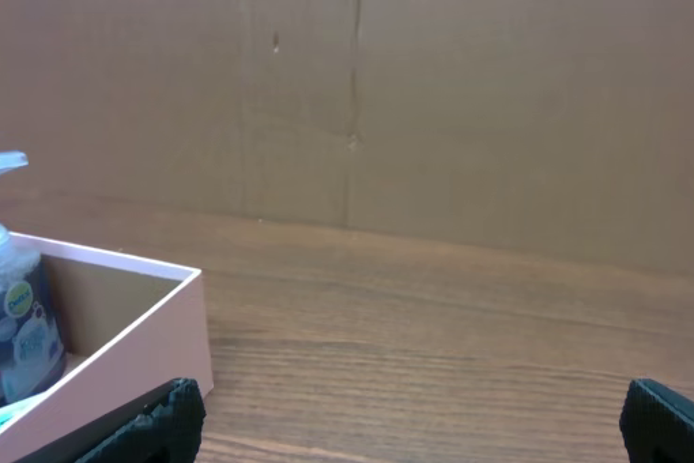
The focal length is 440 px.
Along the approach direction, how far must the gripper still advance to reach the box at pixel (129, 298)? 0.199 m
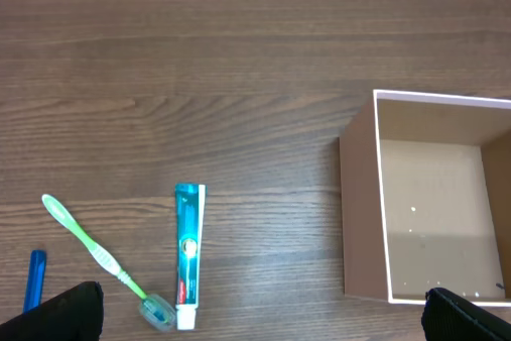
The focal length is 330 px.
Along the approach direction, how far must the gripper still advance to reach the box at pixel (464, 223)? 0.250 m
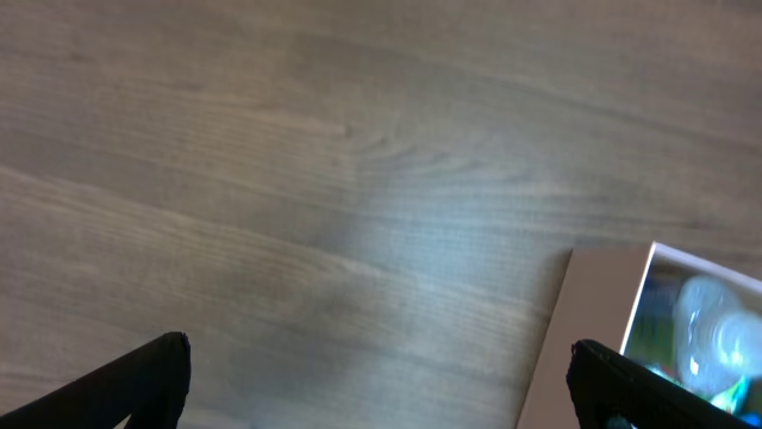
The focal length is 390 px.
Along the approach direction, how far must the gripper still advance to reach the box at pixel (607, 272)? 0.186 m
